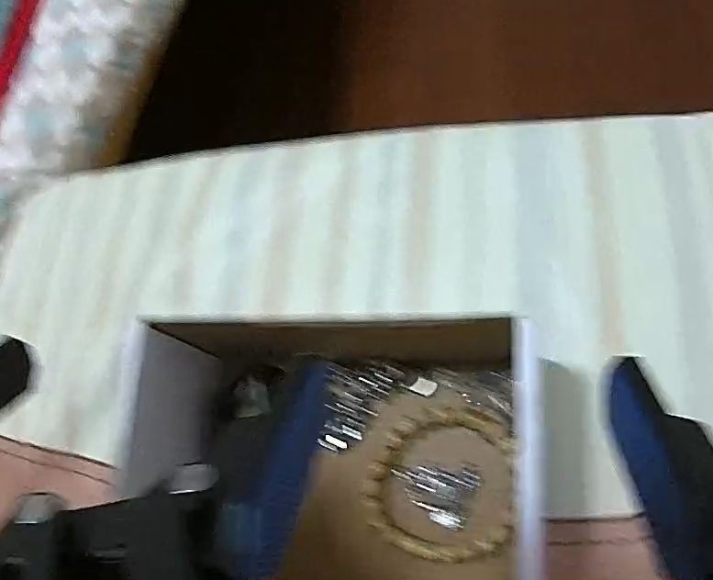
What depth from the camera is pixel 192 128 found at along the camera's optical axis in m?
1.078

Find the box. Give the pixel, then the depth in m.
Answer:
[527,470], 0.175 m

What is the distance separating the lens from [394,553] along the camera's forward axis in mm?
249

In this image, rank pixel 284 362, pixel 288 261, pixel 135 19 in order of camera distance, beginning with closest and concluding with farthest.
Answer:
1. pixel 284 362
2. pixel 288 261
3. pixel 135 19

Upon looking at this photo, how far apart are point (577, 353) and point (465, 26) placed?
851 mm

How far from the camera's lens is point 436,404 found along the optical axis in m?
0.265

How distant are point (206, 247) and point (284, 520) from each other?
0.277m

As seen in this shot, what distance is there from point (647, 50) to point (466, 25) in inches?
13.02

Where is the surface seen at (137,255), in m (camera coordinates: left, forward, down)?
(0.154, 0.374, -0.020)

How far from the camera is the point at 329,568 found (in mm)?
258

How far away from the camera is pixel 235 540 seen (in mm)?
78

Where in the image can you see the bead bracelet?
(442,483)

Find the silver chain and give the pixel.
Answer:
(378, 388)

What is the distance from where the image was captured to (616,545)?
214 millimetres

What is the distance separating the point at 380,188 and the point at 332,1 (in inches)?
36.75

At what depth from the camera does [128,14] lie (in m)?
0.533

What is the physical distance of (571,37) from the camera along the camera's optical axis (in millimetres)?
842

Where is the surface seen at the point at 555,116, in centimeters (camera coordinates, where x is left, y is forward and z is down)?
(-30.2, 80.2, -26.6)

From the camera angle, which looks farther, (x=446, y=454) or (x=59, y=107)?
(x=59, y=107)

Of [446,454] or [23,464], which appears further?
[23,464]
